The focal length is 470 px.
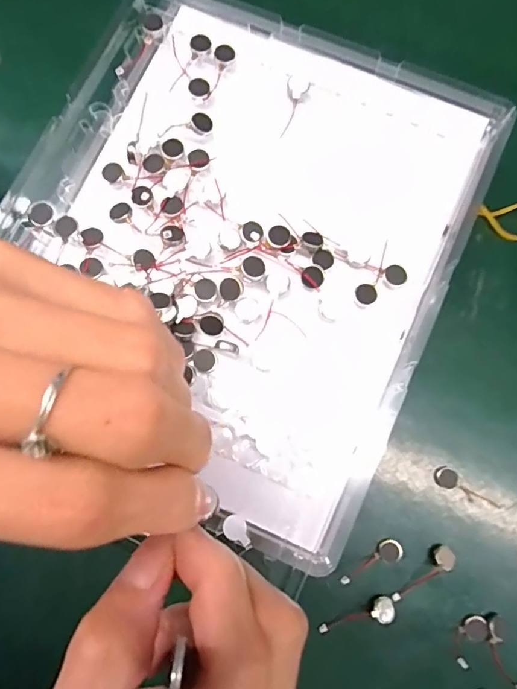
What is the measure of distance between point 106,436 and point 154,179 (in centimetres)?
14.7

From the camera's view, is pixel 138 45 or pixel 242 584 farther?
pixel 138 45

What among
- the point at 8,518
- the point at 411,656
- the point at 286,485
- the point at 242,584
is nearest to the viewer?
the point at 8,518

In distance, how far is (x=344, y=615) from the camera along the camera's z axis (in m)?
0.207

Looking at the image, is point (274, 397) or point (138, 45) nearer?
point (274, 397)

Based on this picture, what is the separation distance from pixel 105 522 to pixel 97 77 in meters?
0.196

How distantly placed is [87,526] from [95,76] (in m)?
0.196

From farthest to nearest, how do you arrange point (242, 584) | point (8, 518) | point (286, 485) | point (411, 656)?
1. point (411, 656)
2. point (286, 485)
3. point (242, 584)
4. point (8, 518)

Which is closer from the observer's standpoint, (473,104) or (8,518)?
(8,518)

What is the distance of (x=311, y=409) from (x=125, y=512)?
0.110 meters

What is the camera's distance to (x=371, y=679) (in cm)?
20.4

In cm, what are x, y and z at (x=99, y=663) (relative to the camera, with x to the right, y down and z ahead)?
(-3.2, 6.5, 9.4)

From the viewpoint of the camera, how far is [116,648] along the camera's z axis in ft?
0.313

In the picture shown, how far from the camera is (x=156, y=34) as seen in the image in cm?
21.4

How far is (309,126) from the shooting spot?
221 mm

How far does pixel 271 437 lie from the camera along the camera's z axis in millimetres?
186

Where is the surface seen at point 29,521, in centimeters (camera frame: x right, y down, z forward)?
(-3.9, 3.0, 7.9)

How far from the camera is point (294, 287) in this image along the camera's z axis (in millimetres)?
196

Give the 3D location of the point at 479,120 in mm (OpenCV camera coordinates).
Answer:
(100, -101, 211)

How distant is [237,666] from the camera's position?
3.69 inches

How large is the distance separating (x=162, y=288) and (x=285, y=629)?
12.5 centimetres

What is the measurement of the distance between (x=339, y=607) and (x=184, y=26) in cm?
28.1

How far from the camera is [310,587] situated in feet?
0.689
